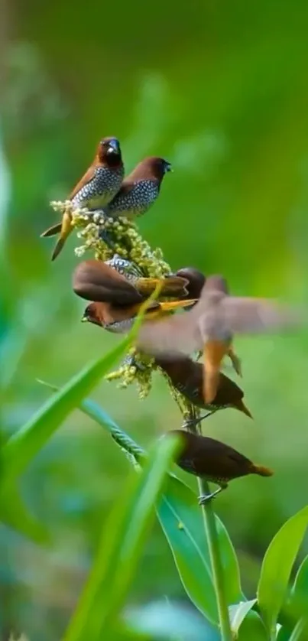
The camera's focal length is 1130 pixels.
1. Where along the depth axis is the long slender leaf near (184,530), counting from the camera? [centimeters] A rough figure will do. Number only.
88
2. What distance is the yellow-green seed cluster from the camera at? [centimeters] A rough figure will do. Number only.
89
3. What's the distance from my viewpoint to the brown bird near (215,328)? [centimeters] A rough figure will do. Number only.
88
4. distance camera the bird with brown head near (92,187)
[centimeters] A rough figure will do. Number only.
92
